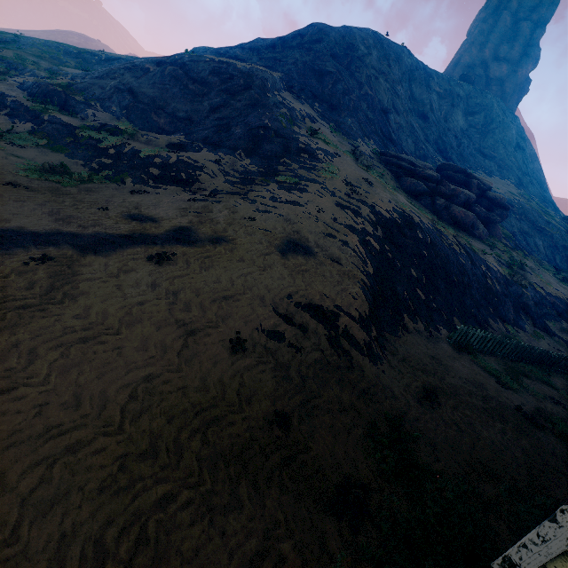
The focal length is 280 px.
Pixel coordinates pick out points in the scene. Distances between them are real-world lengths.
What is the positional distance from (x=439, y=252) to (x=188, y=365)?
1597 centimetres

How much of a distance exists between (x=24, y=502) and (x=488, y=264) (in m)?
24.9

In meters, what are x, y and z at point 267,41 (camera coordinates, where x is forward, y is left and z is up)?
(36.03, 2.08, 30.80)

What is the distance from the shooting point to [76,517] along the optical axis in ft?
10.6

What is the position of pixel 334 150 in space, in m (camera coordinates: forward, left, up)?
(20.73, -3.66, 9.75)

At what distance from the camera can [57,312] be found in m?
5.48

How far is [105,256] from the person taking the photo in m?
7.60

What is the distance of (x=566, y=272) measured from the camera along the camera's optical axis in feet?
115

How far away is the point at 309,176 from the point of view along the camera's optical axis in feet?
53.3

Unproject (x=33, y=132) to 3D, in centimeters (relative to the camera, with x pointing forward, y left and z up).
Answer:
(1691, 1493, 901)

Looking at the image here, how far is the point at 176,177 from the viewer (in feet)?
49.4

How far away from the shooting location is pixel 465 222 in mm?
23594

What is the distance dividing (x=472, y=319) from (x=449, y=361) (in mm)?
6279

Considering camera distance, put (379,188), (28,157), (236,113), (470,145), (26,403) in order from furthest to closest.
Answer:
(470,145) → (236,113) → (379,188) → (28,157) → (26,403)

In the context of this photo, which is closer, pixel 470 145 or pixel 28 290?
pixel 28 290

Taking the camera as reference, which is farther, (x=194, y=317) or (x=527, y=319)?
(x=527, y=319)

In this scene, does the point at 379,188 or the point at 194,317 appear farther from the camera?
the point at 379,188

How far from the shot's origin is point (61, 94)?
21.2 m

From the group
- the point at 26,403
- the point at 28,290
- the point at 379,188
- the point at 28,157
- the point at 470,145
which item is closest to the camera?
the point at 26,403

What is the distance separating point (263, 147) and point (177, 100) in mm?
10432

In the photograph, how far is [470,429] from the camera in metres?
7.53

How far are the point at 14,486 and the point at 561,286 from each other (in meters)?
35.8

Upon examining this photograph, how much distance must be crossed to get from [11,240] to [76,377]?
16.7 feet
